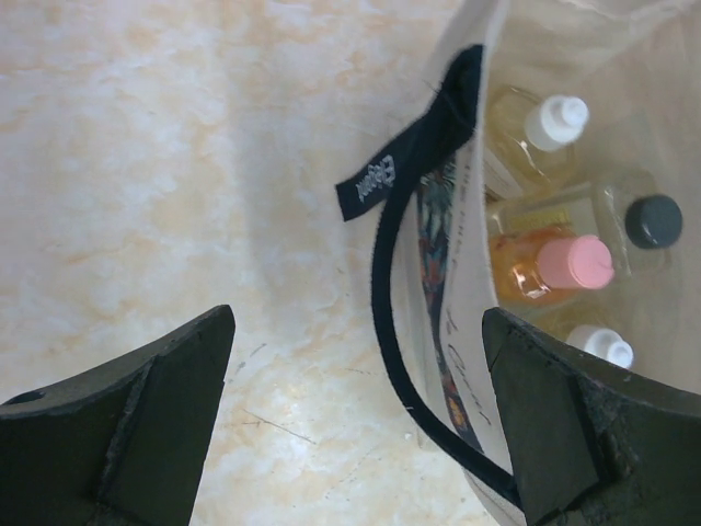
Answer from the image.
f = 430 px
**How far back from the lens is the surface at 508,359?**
5 in

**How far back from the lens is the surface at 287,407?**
16 in

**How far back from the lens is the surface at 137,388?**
3 in

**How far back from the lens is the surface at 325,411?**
16 in

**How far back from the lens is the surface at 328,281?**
16 in

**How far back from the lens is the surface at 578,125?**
10 in

